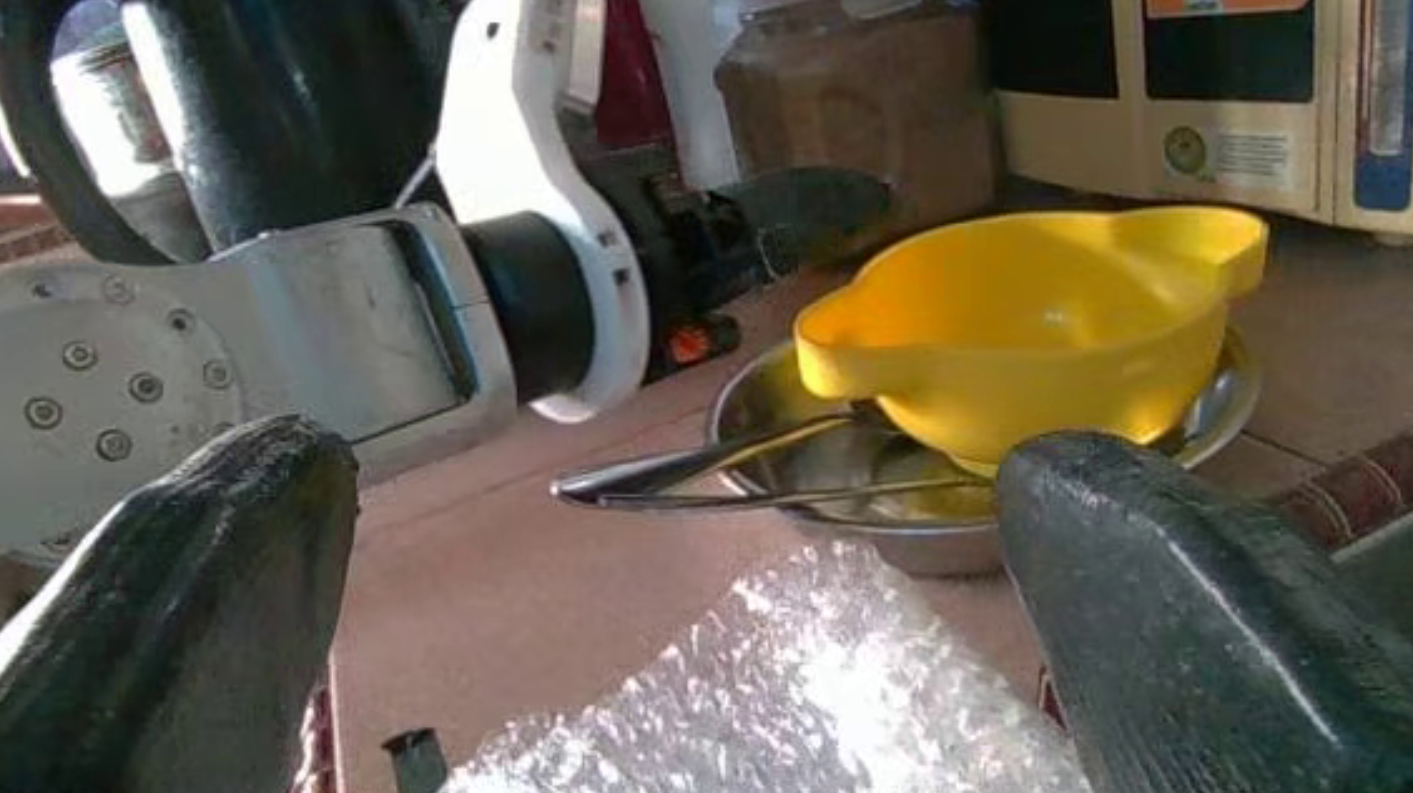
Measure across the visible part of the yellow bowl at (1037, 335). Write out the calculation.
Real span: about 12.6 cm
Endpoints: (805, 383), (1237, 295)
Apparent span = sqrt((1237 - 805)^2 + (383 - 295)^2) = 441 px
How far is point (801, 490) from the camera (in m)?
0.313
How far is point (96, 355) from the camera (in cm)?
18.1
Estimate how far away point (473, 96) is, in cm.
25.0
